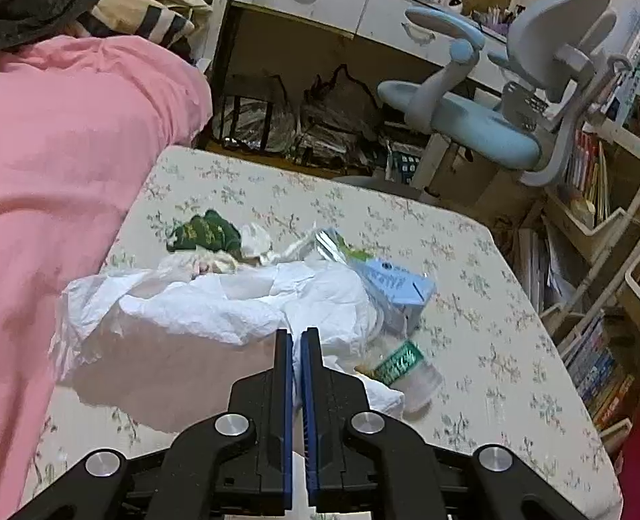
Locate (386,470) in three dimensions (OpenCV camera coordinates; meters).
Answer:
(0.013, 0.038, 0.068)

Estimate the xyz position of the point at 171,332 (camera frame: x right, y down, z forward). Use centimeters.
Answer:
(-4.8, 2.4, 12.8)

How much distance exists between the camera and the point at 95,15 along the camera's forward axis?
0.596m

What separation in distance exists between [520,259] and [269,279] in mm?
1131

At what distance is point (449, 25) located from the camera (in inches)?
26.63

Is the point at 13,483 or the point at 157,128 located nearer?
the point at 13,483

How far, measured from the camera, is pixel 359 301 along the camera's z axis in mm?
142

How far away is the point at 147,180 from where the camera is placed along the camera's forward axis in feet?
1.469

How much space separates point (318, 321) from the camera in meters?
0.133

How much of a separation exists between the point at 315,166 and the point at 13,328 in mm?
1528

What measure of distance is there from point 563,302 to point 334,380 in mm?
1101

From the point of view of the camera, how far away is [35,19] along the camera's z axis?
50.1 cm

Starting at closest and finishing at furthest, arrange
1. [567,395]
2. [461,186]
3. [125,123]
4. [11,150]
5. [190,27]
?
[11,150], [567,395], [125,123], [190,27], [461,186]

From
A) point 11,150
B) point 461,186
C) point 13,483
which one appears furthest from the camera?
point 461,186

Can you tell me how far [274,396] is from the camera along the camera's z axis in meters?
0.092

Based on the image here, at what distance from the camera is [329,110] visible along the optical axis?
1.662 metres

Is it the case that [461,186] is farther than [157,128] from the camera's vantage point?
Yes

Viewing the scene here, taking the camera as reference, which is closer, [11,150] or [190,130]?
[11,150]

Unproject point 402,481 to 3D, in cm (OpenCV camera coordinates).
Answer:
(1.5, 3.9, 6.4)

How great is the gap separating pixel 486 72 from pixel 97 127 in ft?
4.443

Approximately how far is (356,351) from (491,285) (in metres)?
0.442

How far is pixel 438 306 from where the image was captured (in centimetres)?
44.5

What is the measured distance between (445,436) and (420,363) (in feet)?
0.225
